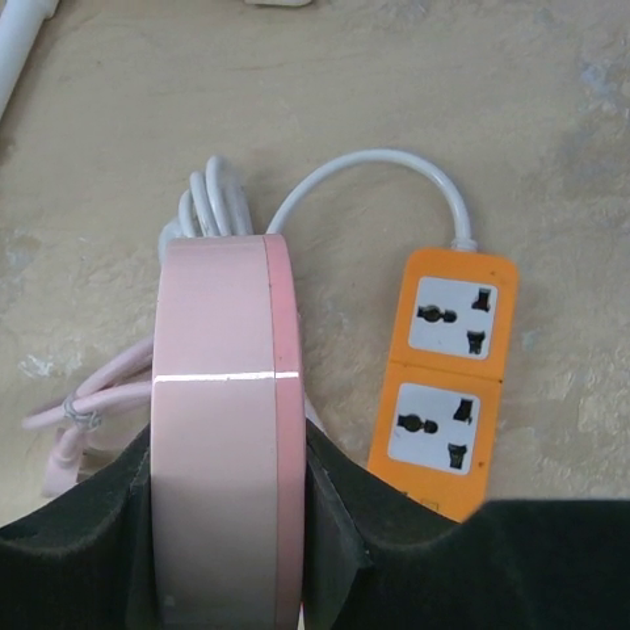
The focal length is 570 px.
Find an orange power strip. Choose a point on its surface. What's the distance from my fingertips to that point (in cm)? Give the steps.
Where the fingertips would meet: at (234, 424), depth ≈ 14.8 cm
Orange power strip: at (449, 347), depth ≈ 25.2 cm
Forward = object depth - fingertip depth = 25.2 - 14.8 = 10.4 cm
Right of the fingertips ≈ 9.4 cm
Down from the fingertips ≈ -1.5 cm
Total distance = √(forward² + right² + down²) = √(10.4² + 9.4² + (-1.5)²) = 14.1 cm
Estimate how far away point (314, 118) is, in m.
0.33
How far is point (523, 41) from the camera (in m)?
0.30
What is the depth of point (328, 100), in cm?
32.9
